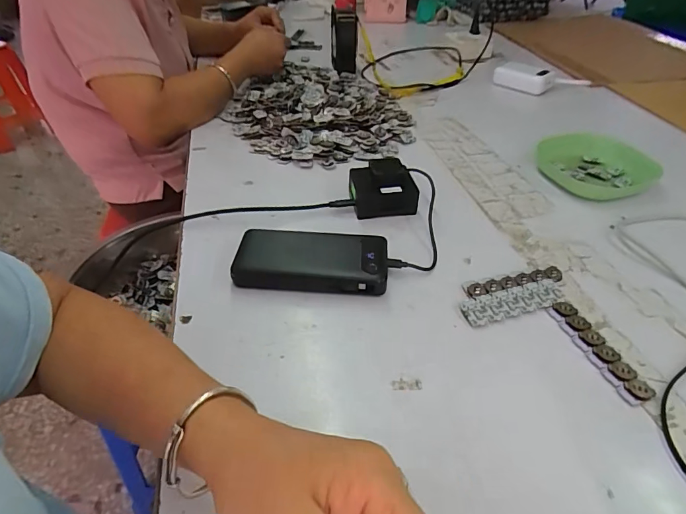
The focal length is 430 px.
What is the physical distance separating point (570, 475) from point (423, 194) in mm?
342

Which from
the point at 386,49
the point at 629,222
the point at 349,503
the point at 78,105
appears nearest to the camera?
the point at 349,503

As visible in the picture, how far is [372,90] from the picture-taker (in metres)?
0.814

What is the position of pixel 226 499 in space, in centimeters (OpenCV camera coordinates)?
(-5.1, 10.7, 18.8)

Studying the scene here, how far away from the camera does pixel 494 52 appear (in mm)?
1114

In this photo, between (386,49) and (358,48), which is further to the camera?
(386,49)

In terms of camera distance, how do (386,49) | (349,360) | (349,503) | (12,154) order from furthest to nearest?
(12,154) → (386,49) → (349,360) → (349,503)

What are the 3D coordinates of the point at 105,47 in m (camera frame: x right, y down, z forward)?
(-0.344, -0.303, 0.619)

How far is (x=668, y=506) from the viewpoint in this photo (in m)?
0.287

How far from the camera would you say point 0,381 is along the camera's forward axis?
0.258 m

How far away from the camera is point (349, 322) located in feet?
1.333

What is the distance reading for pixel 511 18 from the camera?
1.400 meters

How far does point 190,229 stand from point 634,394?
1.548ft

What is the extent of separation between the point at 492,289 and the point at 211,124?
1.774 feet

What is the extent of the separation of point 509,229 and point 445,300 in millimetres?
159

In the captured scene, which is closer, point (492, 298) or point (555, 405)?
point (555, 405)

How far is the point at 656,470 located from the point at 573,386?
0.247ft

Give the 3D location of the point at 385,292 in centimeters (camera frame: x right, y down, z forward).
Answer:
(4.3, 3.5, 42.8)

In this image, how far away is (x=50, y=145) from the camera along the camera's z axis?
7.286 ft

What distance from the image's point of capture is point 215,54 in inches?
36.84

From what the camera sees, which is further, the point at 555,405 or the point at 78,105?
the point at 78,105

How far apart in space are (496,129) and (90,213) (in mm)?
1692

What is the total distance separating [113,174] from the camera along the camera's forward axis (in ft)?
2.666
